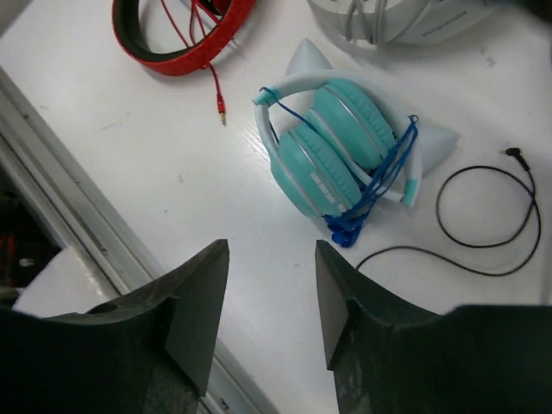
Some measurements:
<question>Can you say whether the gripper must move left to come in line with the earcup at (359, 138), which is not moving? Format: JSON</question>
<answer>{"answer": false}</answer>
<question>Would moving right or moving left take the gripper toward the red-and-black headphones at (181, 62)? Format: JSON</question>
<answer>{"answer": "left"}</answer>
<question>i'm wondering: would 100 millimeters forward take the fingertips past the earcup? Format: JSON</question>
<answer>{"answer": false}</answer>
